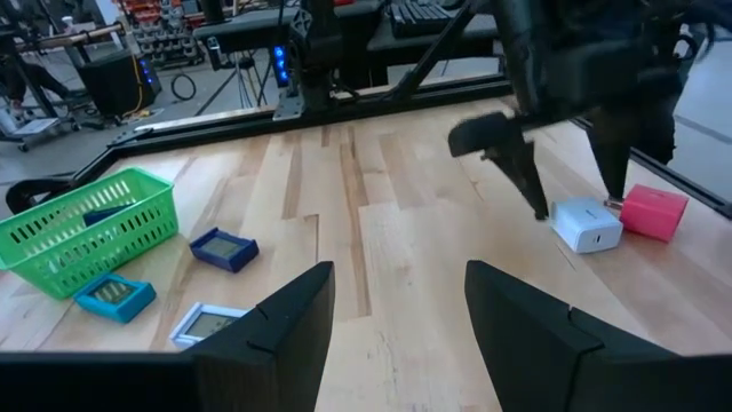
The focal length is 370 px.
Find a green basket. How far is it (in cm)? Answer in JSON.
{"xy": [57, 252], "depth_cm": 32.3}
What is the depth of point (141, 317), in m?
0.307
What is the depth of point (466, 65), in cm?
86.0
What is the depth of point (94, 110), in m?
3.810
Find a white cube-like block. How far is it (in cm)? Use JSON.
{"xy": [586, 224], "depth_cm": 29.1}
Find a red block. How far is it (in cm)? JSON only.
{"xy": [652, 212], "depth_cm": 29.3}
